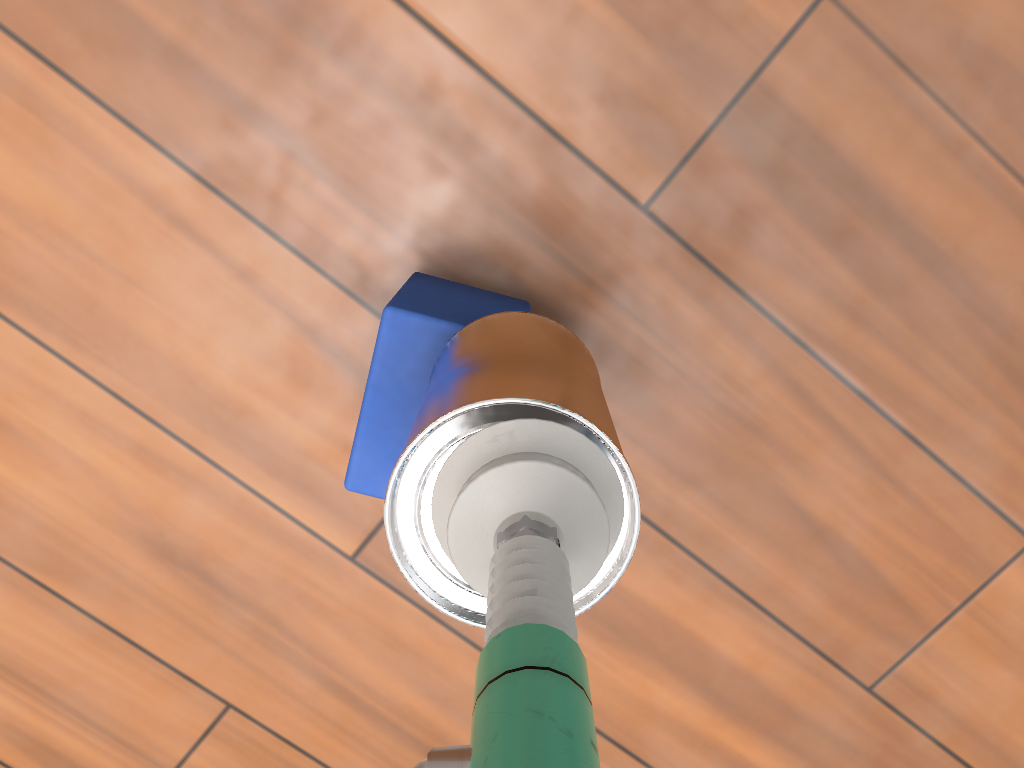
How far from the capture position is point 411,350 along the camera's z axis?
312 millimetres

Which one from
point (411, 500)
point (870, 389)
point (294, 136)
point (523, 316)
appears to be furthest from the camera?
point (870, 389)

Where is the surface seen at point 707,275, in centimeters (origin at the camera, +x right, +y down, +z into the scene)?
(9.5, -5.3, 39.3)

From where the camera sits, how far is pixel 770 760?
473 millimetres

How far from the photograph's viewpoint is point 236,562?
44.0 centimetres

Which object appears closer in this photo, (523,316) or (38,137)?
(523,316)

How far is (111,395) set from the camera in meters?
0.414

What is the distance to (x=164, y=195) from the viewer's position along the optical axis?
15.15 inches

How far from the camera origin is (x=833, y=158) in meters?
0.376

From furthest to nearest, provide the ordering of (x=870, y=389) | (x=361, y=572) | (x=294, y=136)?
(x=361, y=572) → (x=870, y=389) → (x=294, y=136)

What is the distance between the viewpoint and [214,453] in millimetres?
422

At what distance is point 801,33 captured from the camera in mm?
361

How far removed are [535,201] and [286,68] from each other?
5.05 inches

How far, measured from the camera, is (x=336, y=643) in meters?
0.454

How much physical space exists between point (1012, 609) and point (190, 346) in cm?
46.0

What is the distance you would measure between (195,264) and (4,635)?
0.810 ft

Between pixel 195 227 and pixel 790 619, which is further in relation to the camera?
pixel 790 619

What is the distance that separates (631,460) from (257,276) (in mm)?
210

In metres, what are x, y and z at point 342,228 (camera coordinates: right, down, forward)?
(-0.081, -0.075, 0.388)

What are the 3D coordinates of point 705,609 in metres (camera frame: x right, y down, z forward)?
(0.107, 0.124, 0.445)

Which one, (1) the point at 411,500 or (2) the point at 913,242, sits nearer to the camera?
(1) the point at 411,500

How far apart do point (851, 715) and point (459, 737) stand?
0.226m

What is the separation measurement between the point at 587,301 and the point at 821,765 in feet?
1.019
